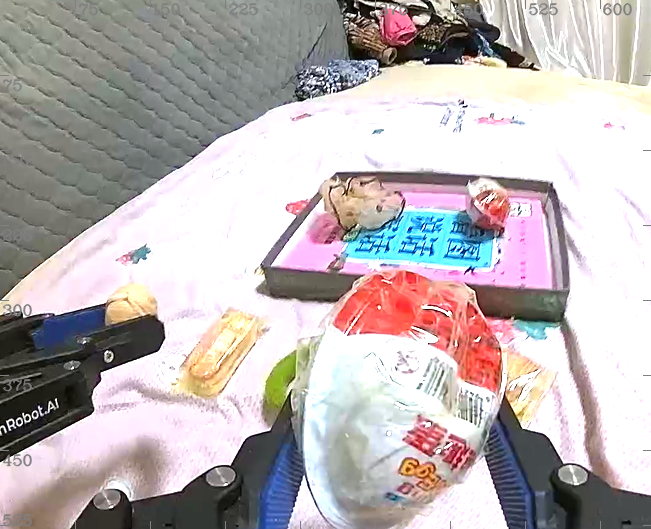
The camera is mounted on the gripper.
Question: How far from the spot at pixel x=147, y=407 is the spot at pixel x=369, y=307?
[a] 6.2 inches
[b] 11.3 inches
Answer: [b]

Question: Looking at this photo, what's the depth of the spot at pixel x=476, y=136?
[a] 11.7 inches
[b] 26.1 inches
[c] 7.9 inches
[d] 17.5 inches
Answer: [b]

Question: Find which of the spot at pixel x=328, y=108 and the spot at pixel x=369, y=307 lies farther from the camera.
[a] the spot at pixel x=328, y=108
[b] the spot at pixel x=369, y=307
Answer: [a]

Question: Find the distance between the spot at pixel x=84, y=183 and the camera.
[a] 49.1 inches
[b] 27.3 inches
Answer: [b]

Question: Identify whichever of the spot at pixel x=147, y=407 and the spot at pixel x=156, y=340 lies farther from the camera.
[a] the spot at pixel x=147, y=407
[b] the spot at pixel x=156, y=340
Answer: [a]

